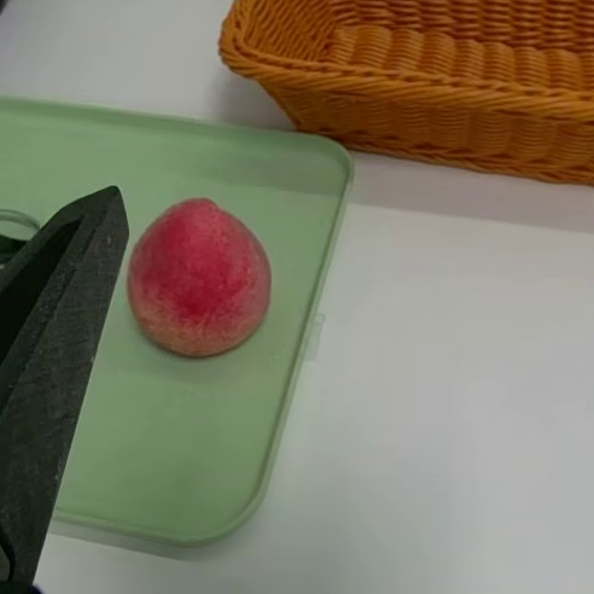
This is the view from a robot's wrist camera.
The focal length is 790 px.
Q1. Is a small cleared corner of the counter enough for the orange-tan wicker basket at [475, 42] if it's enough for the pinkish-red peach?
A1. No.

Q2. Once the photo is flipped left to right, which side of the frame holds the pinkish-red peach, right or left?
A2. Right.

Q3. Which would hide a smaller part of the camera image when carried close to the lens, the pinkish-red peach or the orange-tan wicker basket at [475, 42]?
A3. The pinkish-red peach.

